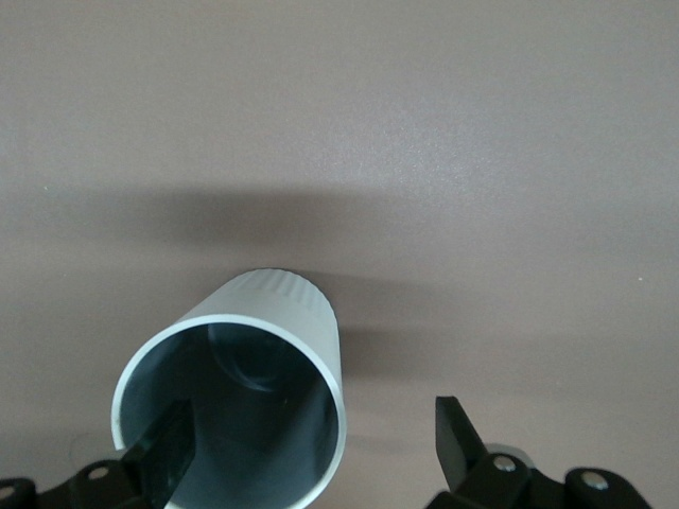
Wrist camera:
Operator: How far back from the lens is the spot at [547, 466]?
Robot: ~10.0 inches
Operator: I want to know how far the spot at [212, 36] is from the spot at [492, 344].
Robot: ~9.0 inches
Operator: Calculate the distance from the spot at [274, 243] to the spot at [547, 466].
Robot: ~8.5 inches
Operator: Estimate how far from the lens the spot at [274, 243] is.
Robot: ~9.0 inches
